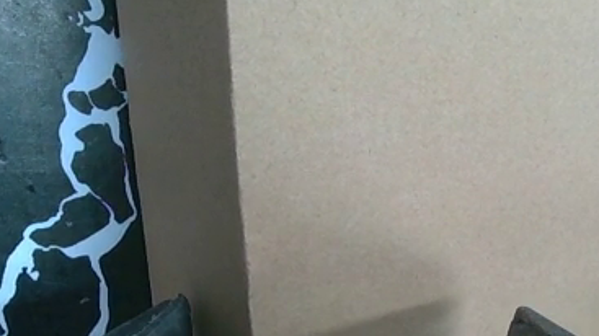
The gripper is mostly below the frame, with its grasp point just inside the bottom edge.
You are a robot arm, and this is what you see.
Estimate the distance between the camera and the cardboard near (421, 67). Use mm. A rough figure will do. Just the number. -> 136
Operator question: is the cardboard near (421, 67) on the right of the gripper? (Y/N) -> Y.
